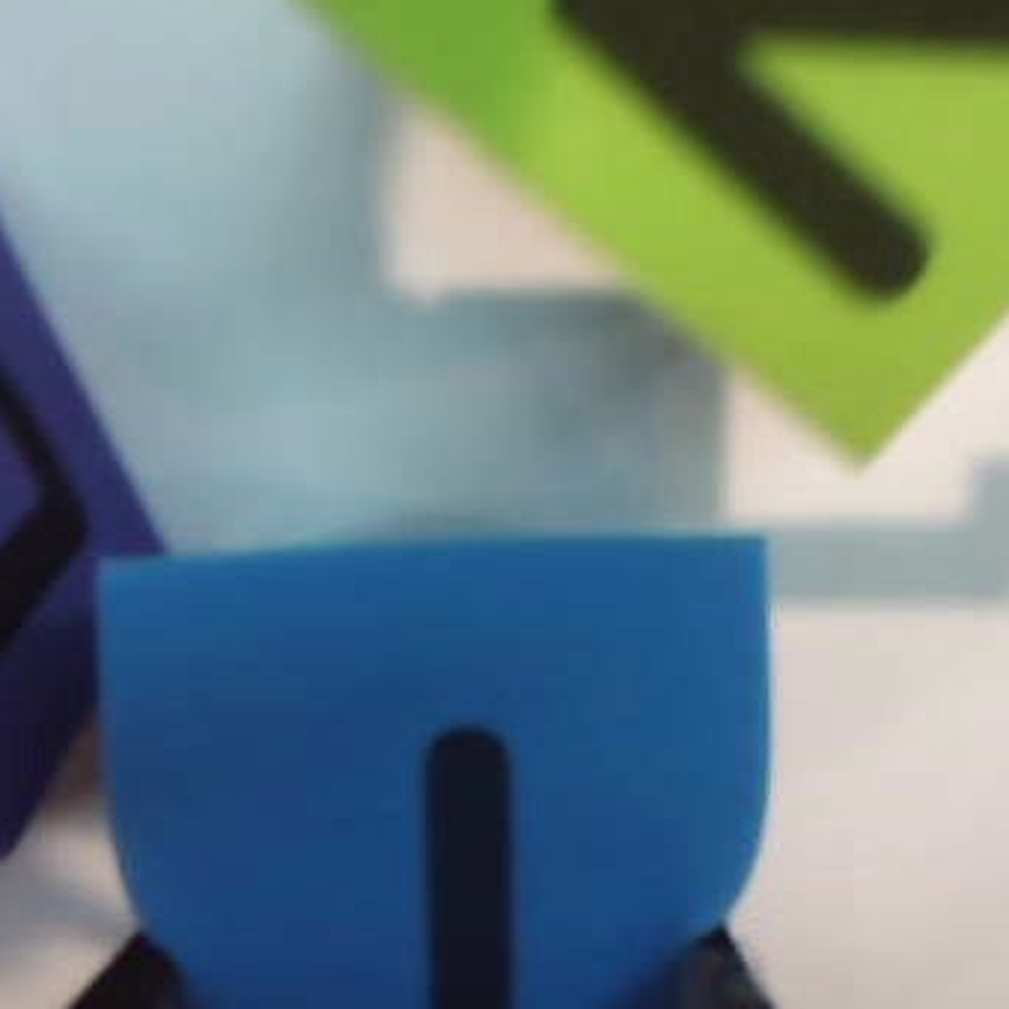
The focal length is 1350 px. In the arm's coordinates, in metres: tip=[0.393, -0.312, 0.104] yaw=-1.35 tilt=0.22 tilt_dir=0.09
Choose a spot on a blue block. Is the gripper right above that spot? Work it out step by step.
Blue block: pixel (436, 787)
Spot straight below the gripper: (441, 931)
Offset right in the picture ≈ 0.000 m
Offset up in the picture ≈ 0.008 m
Picture right, in the arm's axes = (cos(yaw), sin(yaw)) = (cos(-1.35), sin(-1.35)) = (0.219, -0.976)
Picture up, in the arm's axes = (-sin(yaw), cos(yaw)) = (0.976, 0.219)
Move = offset right × picture right + offset up × picture up = 0.000 × (0.219, -0.976) + 0.008 × (0.976, 0.219) = (0.008, 0.002) m
New position = tip + move = (0.393, -0.312) + (0.008, 0.002) = (0.401, -0.310) m
Length of the move = √(0.008² + 0.002²) = 0.008 m
Lined up (within 0.02 m)? 0.008 < 0.02, so yes
